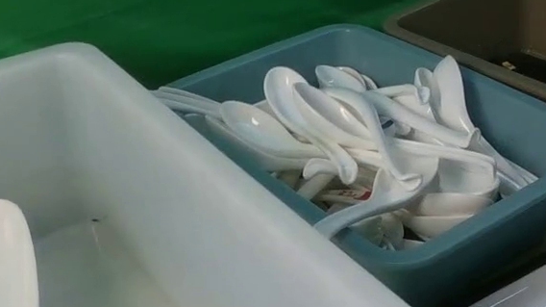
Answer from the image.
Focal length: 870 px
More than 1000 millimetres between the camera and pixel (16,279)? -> Nope.
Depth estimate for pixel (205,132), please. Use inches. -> Approx. 26.5 inches.
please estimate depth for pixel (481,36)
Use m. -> Approx. 0.890 metres.
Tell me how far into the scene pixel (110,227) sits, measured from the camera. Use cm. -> Approx. 70.4 centimetres.
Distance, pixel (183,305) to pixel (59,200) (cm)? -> Approx. 15.9 centimetres.
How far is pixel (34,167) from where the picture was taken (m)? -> Approx. 0.680 metres.
